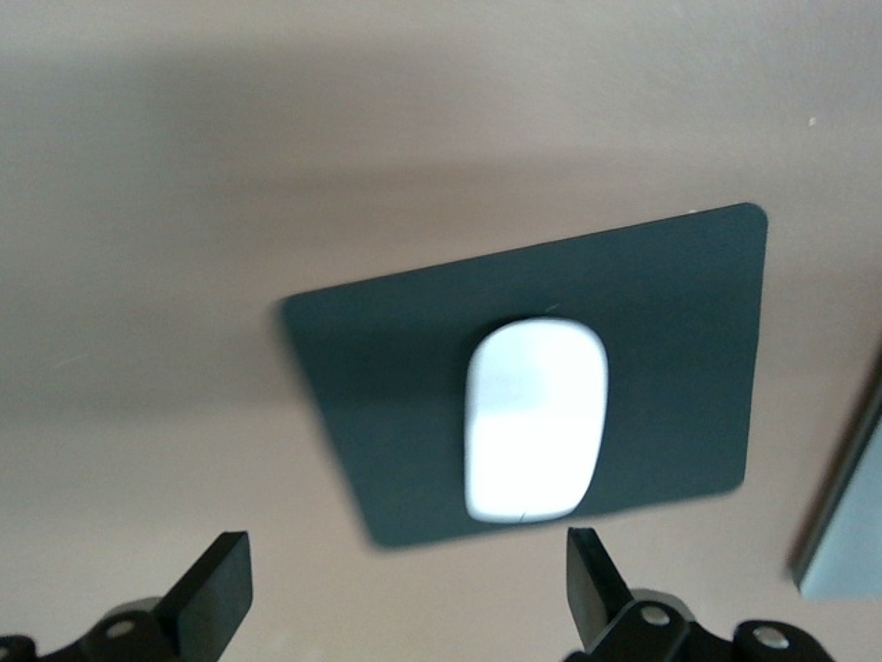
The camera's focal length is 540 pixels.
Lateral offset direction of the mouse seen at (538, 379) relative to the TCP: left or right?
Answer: Right.
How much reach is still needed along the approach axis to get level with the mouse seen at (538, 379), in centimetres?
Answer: 6.8 cm.
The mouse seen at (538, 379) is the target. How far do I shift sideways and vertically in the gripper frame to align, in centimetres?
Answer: Right: 5.0 cm, then up: 3.8 cm.
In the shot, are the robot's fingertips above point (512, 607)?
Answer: Yes.
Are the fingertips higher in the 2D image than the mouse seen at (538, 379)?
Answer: No.
